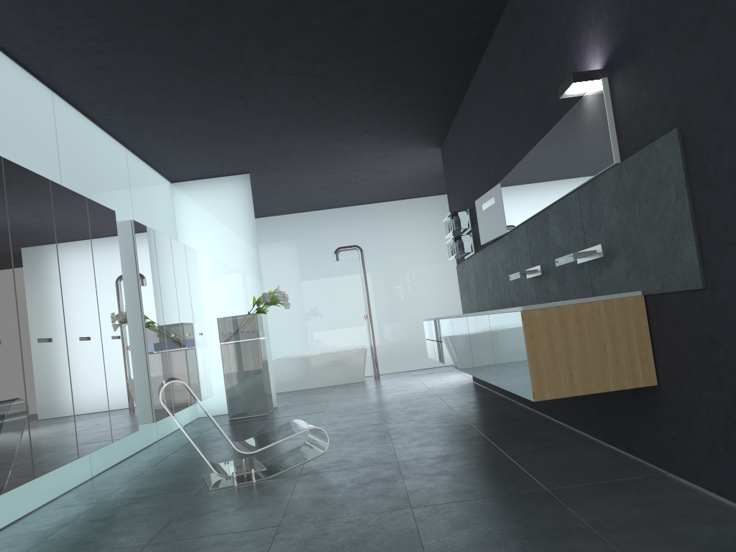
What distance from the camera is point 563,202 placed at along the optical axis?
192 inches

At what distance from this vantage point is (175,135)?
804 centimetres

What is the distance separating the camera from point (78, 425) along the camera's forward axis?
5.02m

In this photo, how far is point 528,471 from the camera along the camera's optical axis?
4198mm

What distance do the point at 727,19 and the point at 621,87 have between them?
104cm

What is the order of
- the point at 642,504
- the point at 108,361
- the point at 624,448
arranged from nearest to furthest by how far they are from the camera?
the point at 642,504
the point at 624,448
the point at 108,361

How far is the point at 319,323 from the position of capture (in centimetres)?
1396

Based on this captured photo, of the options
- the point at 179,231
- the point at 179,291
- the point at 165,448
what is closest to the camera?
the point at 165,448

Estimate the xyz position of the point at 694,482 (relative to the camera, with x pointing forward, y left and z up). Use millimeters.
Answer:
(3454, -1771, -1045)

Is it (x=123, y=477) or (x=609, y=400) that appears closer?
(x=609, y=400)

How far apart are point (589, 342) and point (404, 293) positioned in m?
10.3

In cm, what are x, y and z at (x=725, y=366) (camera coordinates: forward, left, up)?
(301, -169, -36)

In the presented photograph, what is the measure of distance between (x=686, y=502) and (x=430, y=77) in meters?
5.40

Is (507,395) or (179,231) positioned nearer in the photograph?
(507,395)

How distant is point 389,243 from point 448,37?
797 centimetres

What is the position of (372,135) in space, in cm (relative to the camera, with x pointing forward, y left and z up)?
(913, -7, 221)

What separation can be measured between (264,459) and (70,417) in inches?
68.0

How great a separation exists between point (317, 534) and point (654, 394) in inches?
83.9

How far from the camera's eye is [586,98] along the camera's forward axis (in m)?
4.14

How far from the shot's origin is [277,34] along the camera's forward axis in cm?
571

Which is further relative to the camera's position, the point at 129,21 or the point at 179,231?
the point at 179,231

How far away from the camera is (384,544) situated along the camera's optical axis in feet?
10.4

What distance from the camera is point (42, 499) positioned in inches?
201
